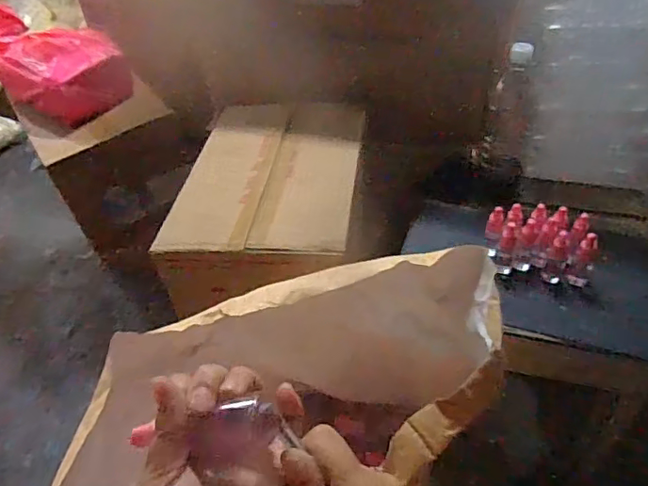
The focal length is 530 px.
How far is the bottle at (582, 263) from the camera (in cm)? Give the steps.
Endpoints: (593, 232), (573, 286)
True size ≈ 8.0 cm
Apparent size = √((593 - 573)² + (286 - 232)²) = 58 px
Depth = focal length × true size / apparent size = 530 × 8.0 / 58 = 73.1 cm
